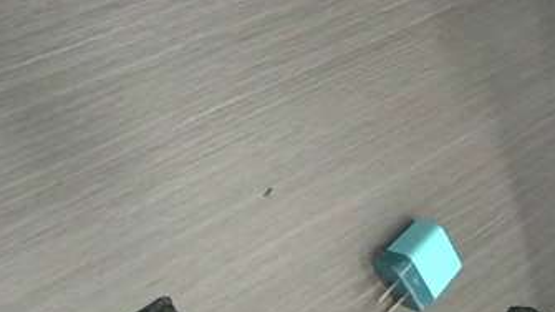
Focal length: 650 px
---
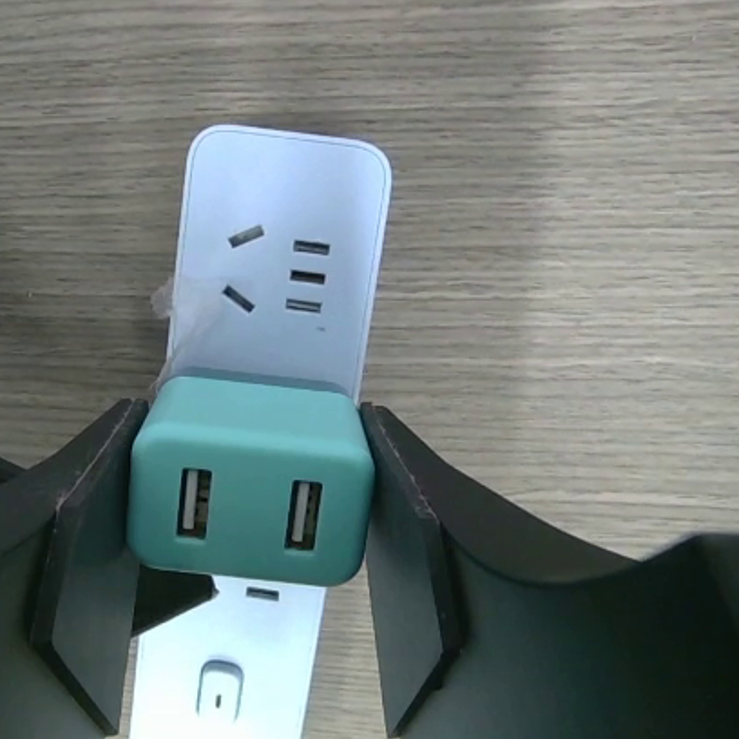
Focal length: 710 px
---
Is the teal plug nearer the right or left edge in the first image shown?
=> right
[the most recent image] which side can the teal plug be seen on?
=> left
